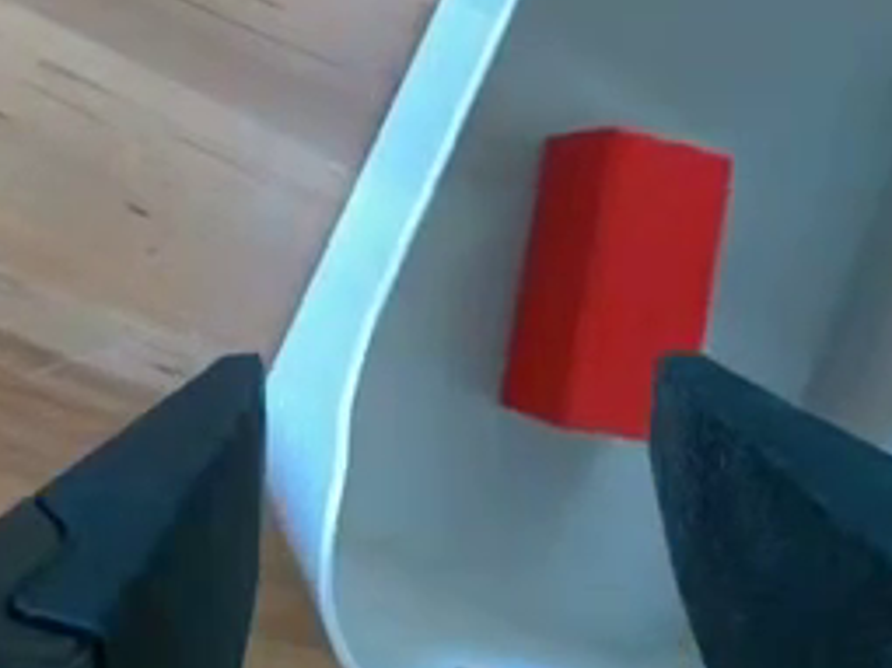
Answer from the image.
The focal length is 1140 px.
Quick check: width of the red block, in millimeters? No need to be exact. 39 mm.
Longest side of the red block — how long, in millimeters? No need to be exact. 60 mm.
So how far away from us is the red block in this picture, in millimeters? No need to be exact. 229 mm.
